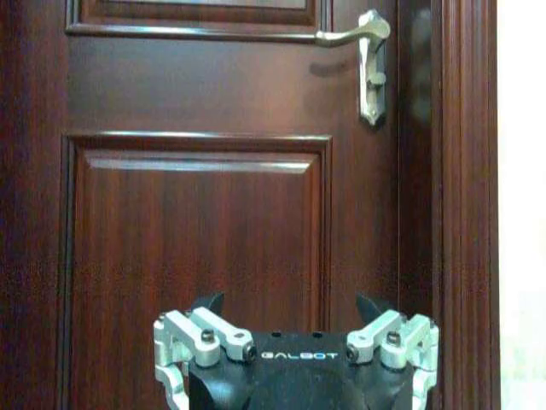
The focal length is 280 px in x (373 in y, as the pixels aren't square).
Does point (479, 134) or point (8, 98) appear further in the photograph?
point (8, 98)

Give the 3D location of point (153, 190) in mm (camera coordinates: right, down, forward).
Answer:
(-211, -25, 471)

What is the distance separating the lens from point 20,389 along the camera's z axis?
1.504 feet

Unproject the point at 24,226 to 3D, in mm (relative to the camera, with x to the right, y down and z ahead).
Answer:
(-426, 22, 461)

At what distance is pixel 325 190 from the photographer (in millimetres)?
477

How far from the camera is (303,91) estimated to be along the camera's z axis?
0.48 meters

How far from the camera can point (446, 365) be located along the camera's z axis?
35.7 centimetres

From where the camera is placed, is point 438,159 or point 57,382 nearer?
point 438,159

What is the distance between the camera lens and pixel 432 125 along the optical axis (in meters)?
0.39

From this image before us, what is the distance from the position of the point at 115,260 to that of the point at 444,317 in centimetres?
50.7

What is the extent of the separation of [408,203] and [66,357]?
1.966ft

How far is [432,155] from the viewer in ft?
1.26

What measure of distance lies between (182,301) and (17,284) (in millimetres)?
274

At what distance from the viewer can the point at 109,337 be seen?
46.7 centimetres

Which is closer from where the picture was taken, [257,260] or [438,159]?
[438,159]

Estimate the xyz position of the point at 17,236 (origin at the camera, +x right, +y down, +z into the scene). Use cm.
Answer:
(-43.6, 3.4, 46.0)

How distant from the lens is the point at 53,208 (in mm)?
463

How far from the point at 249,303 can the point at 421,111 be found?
0.35m

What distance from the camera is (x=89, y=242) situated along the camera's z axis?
18.35 inches

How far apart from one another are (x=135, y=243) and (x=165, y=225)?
0.188 ft

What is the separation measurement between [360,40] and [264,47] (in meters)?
0.17
